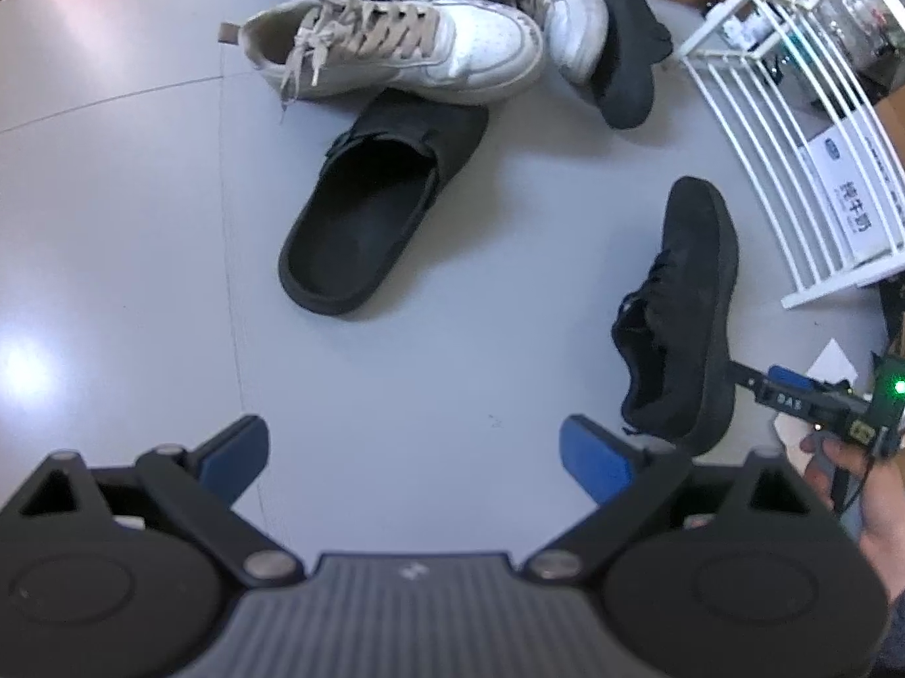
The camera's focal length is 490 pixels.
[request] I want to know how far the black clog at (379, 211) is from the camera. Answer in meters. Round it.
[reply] 0.43 meters
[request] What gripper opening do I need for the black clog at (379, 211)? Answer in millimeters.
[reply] 99 millimeters
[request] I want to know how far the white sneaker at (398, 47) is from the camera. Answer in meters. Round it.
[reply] 0.37 meters
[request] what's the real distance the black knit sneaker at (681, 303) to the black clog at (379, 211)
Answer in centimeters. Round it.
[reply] 29 centimeters
